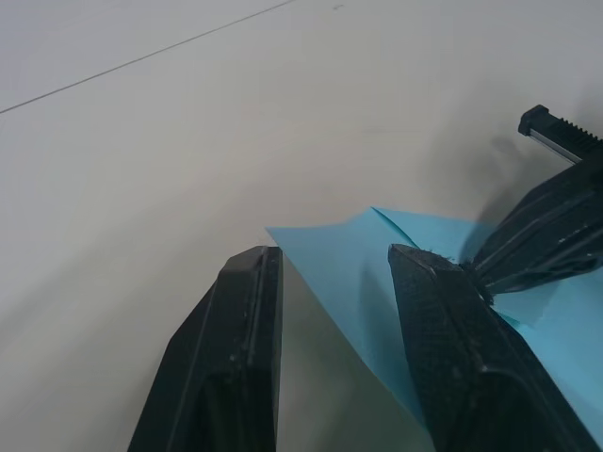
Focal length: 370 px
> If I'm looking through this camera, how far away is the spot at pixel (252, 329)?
Roughly 6.2 cm.
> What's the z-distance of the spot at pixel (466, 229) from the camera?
Roughly 15.4 cm.
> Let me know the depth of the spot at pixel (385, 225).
Roughly 14.7 cm.
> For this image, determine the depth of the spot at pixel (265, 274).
Roughly 7.4 cm.
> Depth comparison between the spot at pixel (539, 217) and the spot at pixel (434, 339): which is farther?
The spot at pixel (539, 217).
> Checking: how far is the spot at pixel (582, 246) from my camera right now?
Roughly 10.9 cm.
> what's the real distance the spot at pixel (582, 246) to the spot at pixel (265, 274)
Roughly 9.7 cm.
